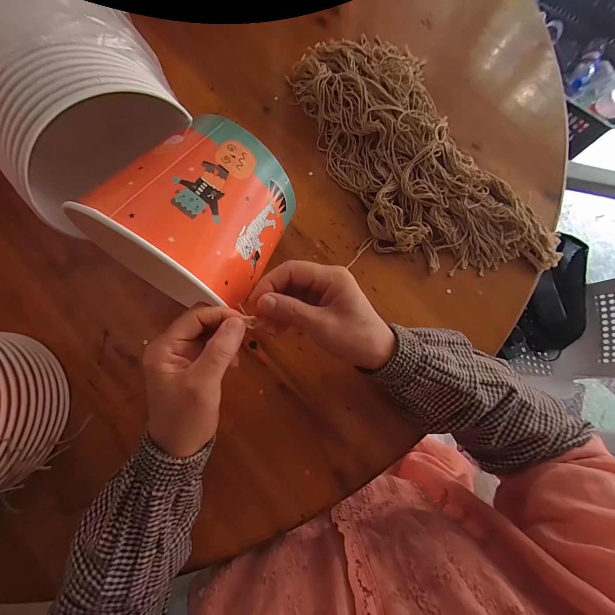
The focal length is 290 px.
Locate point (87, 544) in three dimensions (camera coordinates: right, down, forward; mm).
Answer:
(-164, 177, 215)

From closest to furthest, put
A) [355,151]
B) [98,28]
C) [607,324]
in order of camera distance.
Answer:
1. [98,28]
2. [355,151]
3. [607,324]

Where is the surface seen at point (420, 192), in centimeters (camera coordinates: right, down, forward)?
(13.6, -13.9, 34.9)

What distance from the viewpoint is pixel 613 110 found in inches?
36.97

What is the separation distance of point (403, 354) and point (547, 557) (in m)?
0.169

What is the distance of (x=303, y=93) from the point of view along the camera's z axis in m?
0.381

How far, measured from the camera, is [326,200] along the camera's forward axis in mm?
376

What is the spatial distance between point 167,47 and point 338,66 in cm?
24.9

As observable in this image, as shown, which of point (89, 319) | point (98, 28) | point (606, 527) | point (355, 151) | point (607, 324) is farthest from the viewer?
point (607, 324)

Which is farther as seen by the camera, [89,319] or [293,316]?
[89,319]

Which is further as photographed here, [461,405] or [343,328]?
[461,405]

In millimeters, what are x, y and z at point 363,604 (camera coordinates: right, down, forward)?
(42, 221, 215)

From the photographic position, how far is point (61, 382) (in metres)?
0.308

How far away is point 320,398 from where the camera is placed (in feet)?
1.068

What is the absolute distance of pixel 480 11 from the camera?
1.479 ft

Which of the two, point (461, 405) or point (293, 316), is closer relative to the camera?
point (293, 316)

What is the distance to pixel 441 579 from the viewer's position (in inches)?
8.53

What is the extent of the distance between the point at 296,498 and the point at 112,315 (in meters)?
0.290

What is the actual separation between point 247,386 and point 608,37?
1.671 m

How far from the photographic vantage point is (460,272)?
36.0 centimetres

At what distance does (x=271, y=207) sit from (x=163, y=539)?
27.6 centimetres

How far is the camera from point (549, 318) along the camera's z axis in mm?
724

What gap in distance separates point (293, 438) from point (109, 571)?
6.79 inches
